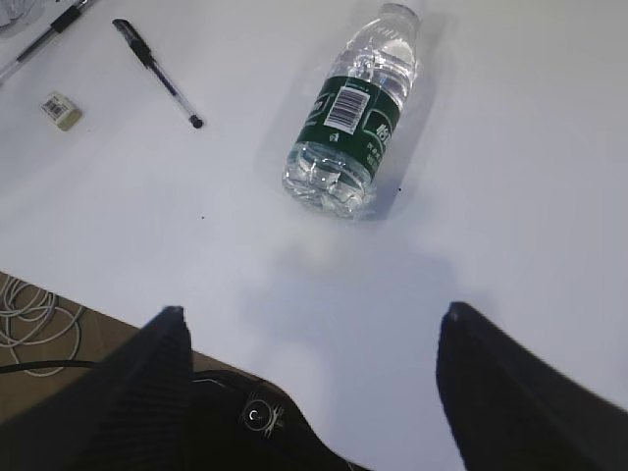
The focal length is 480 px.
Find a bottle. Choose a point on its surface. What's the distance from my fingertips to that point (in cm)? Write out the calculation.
Where the fingertips would meet: at (311, 317), depth ≈ 12.1 cm
Bottle: at (335, 159), depth ≈ 31.2 cm
Ahead = object depth − fingertip depth = 31.2 − 12.1 = 19.1 cm
Right of the fingertips ≈ 1.4 cm
Down from the fingertips ≈ -6.3 cm
Distance = √(ahead² + right² + down²) = √(19.1² + 1.4² + (-6.3)²) = 20.2 cm
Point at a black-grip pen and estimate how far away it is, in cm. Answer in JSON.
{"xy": [138, 46], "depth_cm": 44.1}
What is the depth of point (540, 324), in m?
0.307
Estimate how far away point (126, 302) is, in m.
0.366
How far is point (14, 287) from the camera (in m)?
1.259
